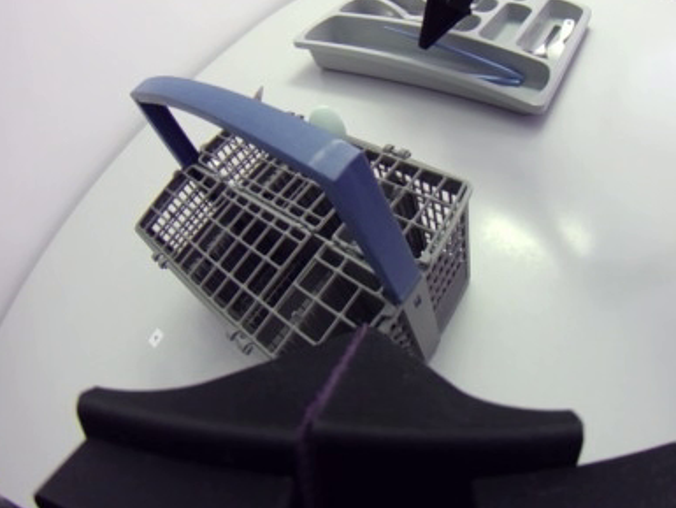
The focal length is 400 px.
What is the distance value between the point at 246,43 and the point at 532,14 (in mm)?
528

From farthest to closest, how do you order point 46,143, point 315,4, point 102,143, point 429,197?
point 315,4
point 102,143
point 46,143
point 429,197

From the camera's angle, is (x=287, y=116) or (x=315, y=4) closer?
(x=287, y=116)

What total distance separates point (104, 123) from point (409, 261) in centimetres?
64.8

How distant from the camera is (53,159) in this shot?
1.753 ft

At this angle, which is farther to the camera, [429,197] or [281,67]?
[281,67]

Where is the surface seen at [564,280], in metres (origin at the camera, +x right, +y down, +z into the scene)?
(0.184, 0.024, 0.288)

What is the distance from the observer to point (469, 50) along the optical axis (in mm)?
431

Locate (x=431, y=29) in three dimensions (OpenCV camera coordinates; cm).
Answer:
(9.4, -23.7, 36.4)

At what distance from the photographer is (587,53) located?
41.5cm

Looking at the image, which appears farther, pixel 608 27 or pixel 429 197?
pixel 608 27

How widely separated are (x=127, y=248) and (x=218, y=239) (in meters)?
0.295

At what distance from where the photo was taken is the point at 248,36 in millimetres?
707

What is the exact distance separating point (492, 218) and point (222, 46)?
2.170 ft

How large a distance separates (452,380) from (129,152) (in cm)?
61.9

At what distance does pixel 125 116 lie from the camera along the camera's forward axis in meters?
0.618

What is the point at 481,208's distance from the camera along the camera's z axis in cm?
34.7

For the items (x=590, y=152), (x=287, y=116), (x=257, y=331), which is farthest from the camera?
(x=590, y=152)

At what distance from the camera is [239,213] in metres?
0.262

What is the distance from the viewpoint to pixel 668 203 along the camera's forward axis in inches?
11.09

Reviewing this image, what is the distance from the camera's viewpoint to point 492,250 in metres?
0.323

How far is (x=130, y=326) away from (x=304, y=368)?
1.353 ft

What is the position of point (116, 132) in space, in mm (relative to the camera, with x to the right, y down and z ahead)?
(-405, -210, 616)
